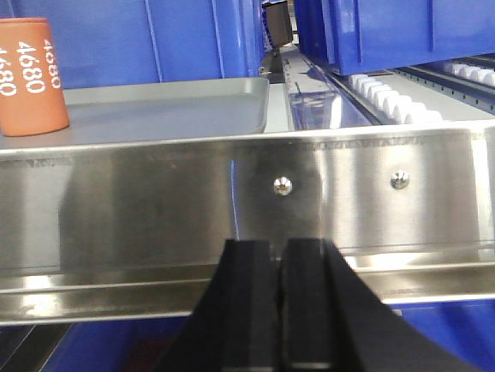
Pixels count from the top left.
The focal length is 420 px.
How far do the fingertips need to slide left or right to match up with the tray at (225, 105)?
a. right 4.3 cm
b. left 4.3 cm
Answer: b. left 4.3 cm
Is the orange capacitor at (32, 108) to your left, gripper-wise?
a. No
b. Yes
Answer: b. Yes
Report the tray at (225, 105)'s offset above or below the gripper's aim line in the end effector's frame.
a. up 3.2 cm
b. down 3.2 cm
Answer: b. down 3.2 cm
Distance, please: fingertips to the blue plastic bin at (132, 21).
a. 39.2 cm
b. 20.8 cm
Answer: a. 39.2 cm
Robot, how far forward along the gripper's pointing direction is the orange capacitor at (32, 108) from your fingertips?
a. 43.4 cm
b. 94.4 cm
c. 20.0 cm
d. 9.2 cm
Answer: c. 20.0 cm
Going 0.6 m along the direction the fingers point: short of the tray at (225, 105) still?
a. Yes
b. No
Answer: b. No
